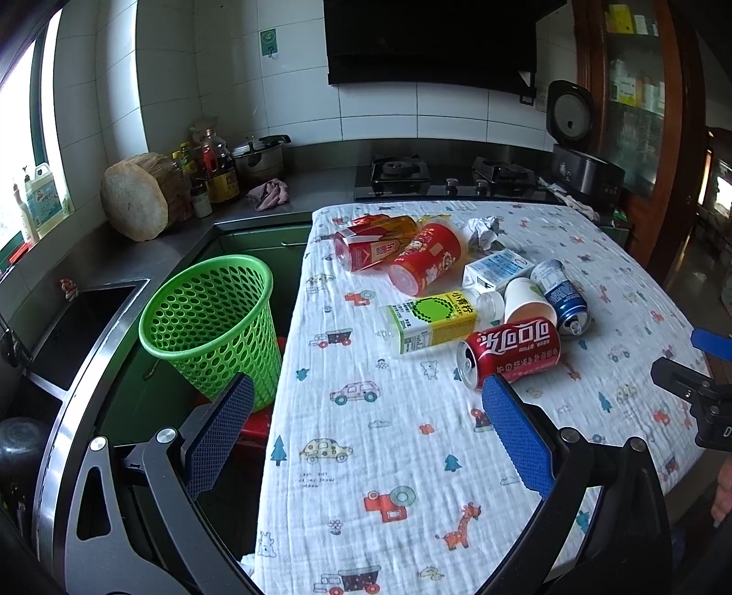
[request] How far apart, point to point, are the spot at <211, 370> and the spot at <306, 171>? Give it in centimetres.
[reply] 100.4
[request] Depth order question: does the spot at <306, 171> come after the spot at <319, 223> going away from the camera? Answer yes or no.
[reply] Yes.
[request] how far the spot at <363, 339> from the spot at <341, 372>
Give it in centimetres.
[reply] 5.6
[request] Determine whether the spot at <363, 339> is located at a distance greater than 20 cm from the camera. Answer yes or no.
[reply] Yes.
